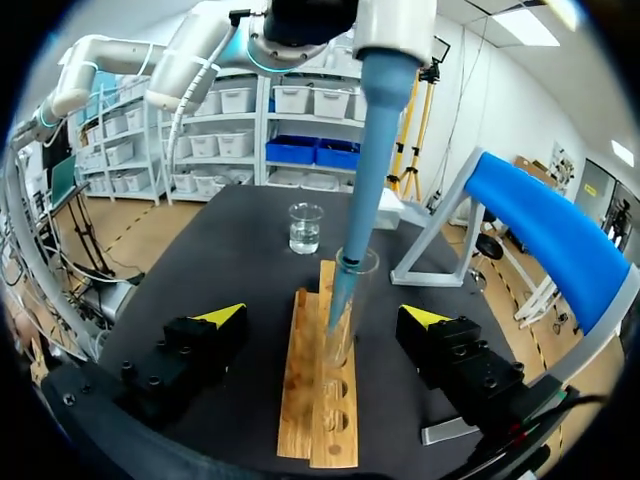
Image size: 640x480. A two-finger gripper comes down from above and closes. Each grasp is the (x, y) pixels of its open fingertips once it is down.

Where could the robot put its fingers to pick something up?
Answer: [[283, 223], [326, 226]]

